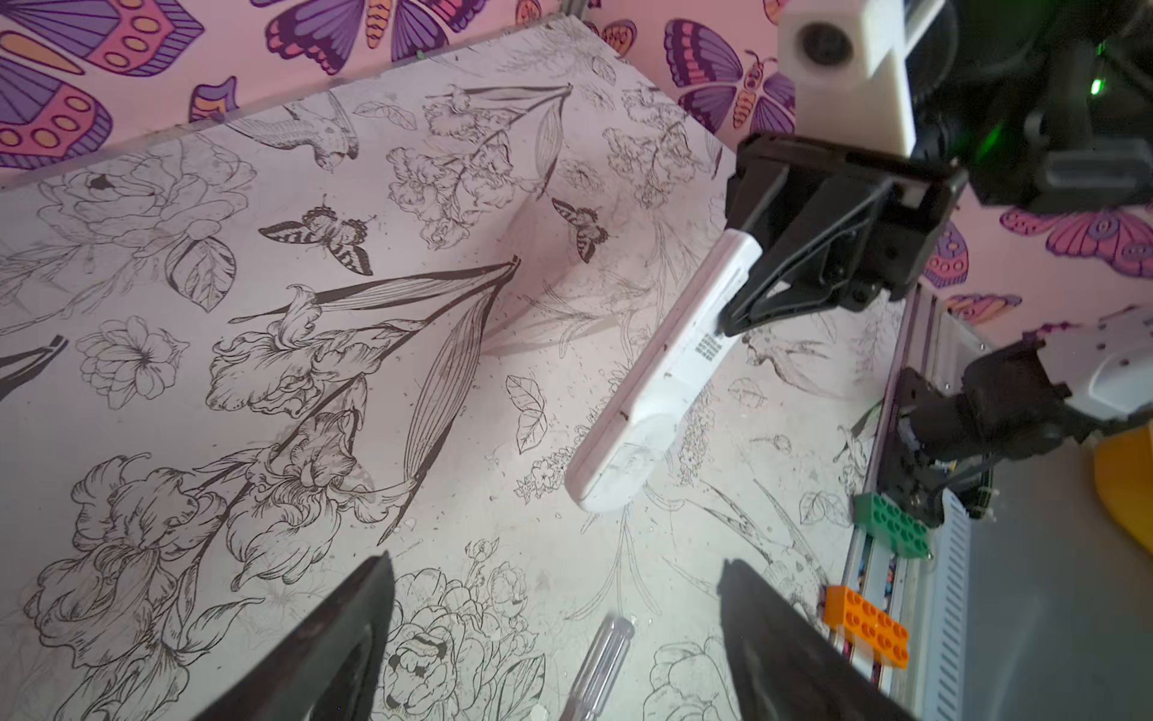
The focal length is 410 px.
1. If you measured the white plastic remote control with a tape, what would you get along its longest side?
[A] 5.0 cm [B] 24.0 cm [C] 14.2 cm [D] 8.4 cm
C
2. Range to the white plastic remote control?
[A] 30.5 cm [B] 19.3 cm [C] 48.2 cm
B
